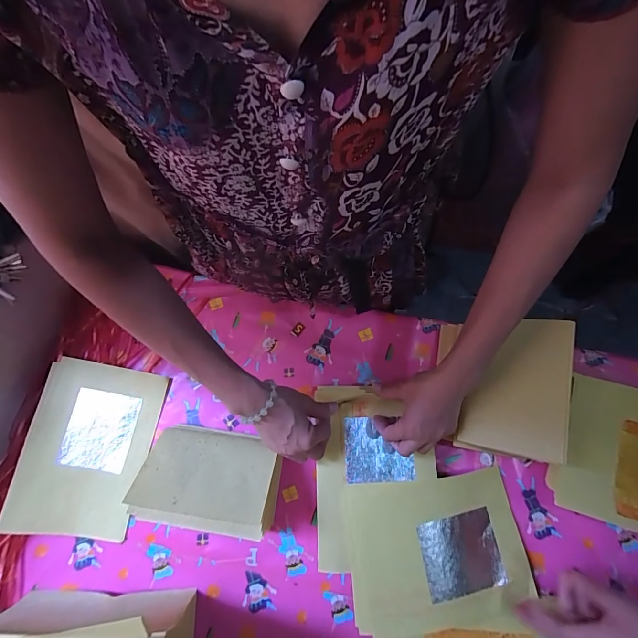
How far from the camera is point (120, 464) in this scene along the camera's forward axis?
21.04 inches

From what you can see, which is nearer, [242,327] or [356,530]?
[356,530]

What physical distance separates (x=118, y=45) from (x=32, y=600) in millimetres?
663

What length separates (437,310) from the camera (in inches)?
48.57

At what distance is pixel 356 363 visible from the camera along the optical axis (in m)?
0.56

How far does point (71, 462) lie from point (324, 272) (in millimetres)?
458

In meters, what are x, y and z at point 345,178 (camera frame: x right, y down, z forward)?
(0.018, -0.094, 0.241)

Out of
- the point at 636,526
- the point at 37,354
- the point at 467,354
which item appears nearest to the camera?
the point at 467,354

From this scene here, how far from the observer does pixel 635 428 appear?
1.551ft

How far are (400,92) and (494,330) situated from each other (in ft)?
0.86

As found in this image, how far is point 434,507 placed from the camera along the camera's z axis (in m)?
0.47

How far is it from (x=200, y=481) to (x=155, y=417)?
0.504 ft

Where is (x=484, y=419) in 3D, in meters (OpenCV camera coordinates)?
(0.204, 0.124, 0.444)

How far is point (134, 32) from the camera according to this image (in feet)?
0.57

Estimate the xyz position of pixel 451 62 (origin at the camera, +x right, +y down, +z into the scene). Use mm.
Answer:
(70, -135, 190)

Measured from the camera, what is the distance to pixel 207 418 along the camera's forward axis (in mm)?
553

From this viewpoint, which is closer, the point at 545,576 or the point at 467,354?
the point at 467,354

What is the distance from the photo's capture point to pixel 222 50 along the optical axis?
18.4 cm

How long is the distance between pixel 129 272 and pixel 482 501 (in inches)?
20.11

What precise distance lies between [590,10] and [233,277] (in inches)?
16.63

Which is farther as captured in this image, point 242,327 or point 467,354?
point 242,327

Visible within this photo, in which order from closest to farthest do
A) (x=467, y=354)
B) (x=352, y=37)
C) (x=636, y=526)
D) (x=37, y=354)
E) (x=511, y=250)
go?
(x=352, y=37) < (x=511, y=250) < (x=467, y=354) < (x=636, y=526) < (x=37, y=354)

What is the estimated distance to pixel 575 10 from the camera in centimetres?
19.7
